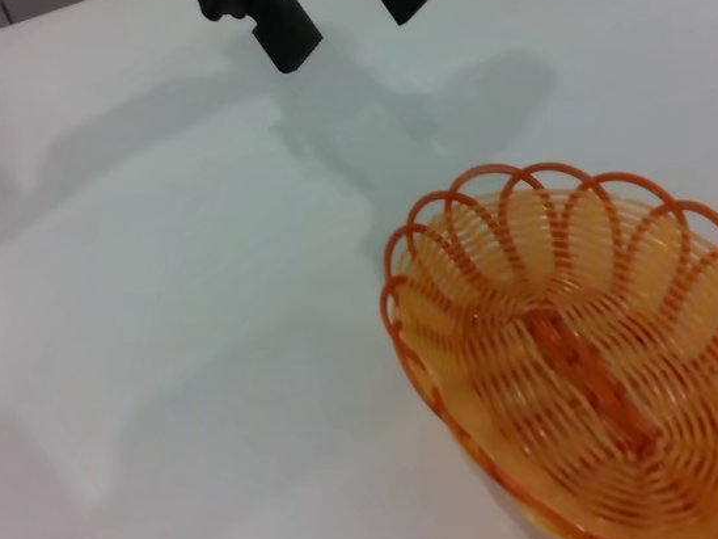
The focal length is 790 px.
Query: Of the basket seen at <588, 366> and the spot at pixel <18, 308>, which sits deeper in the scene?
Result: spot at pixel <18, 308>
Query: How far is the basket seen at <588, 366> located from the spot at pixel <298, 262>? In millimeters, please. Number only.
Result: 158
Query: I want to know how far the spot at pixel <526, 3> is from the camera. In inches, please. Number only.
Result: 22.3
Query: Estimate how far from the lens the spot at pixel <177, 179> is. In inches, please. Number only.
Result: 18.5
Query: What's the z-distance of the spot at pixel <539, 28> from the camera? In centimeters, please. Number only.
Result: 53.9
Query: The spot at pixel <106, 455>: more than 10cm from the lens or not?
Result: Yes.
